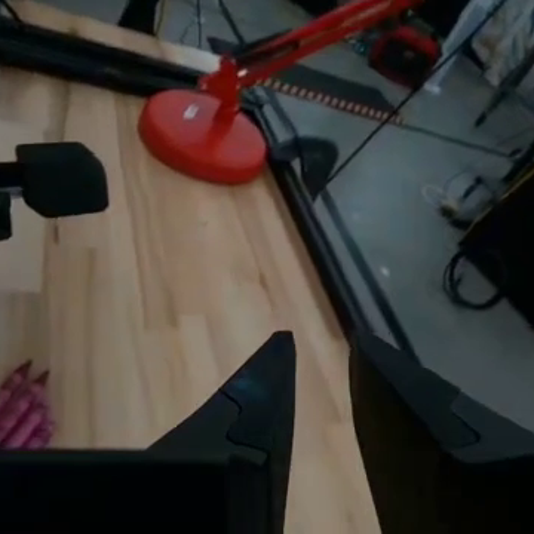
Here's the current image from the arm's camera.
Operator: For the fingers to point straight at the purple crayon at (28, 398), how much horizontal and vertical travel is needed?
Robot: left: 157mm, down: 114mm
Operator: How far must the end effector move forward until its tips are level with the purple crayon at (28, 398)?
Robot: 141mm
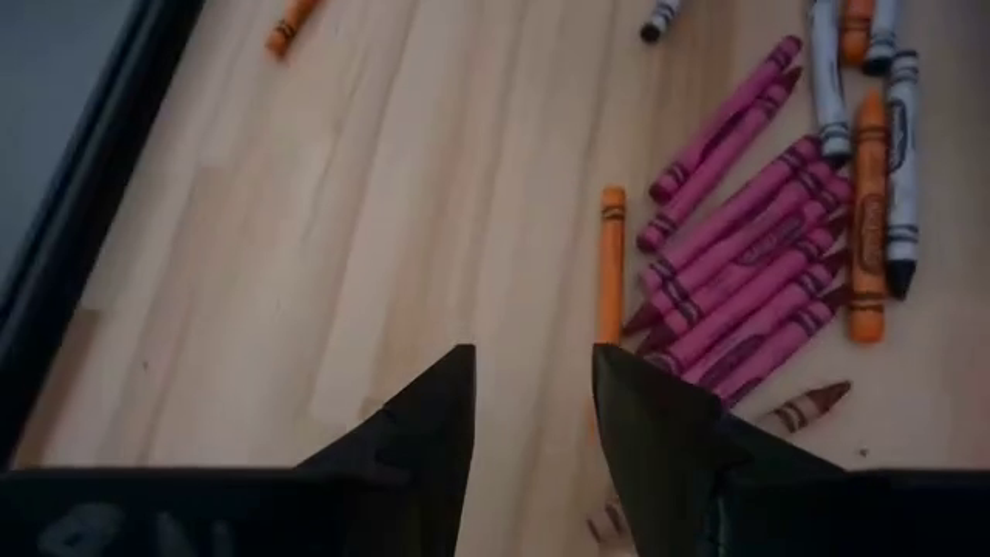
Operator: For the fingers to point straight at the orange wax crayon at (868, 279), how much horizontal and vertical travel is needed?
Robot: right: 108mm, up: 2mm
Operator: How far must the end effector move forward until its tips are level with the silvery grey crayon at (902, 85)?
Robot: 91mm
